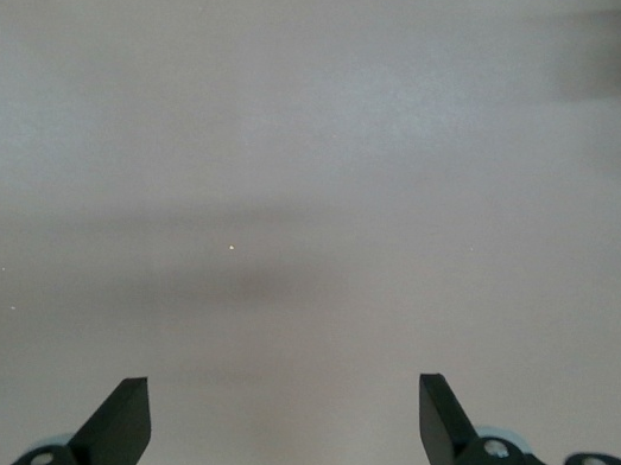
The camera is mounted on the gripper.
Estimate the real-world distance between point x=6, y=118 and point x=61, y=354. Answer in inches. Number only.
13
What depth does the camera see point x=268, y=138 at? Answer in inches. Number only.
23
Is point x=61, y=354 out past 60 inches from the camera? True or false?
false
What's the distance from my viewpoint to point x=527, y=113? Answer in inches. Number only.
22
